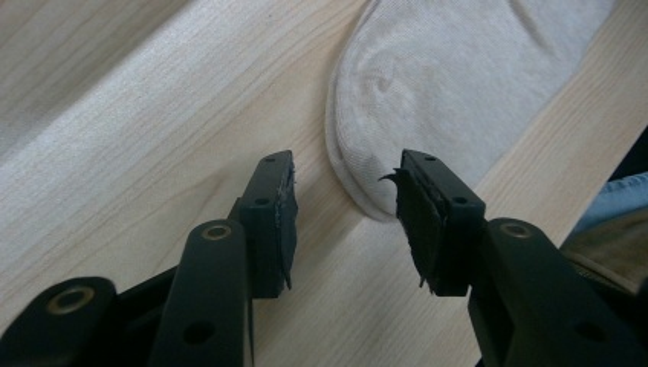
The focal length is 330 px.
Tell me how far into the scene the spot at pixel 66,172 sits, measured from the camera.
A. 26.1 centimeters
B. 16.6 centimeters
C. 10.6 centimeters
C
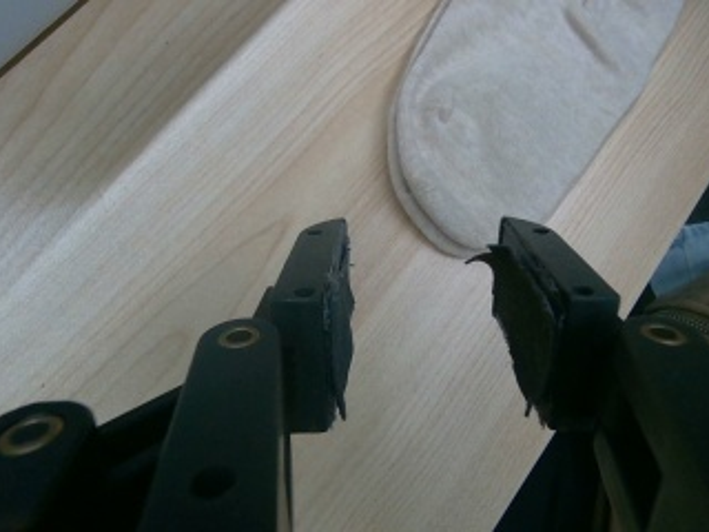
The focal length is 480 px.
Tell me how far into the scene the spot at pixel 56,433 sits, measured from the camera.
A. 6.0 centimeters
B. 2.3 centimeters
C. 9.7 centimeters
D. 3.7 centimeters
A
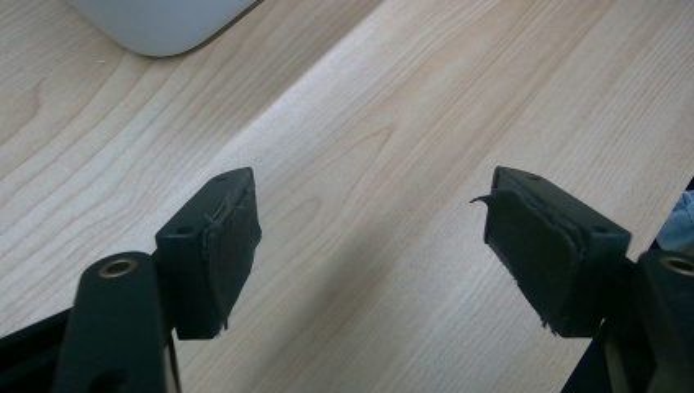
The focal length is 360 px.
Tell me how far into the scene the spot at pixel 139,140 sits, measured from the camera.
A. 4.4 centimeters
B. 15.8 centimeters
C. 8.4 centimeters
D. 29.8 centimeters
B
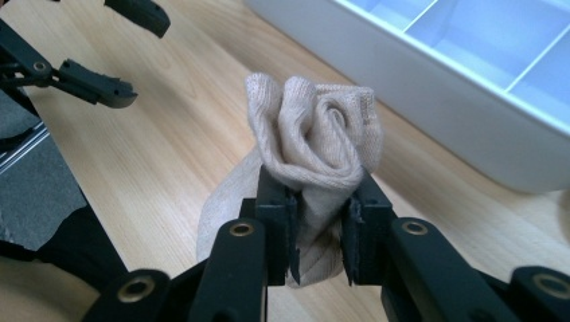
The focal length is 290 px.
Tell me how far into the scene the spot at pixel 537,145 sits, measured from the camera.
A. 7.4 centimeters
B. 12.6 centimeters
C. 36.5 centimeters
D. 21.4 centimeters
B
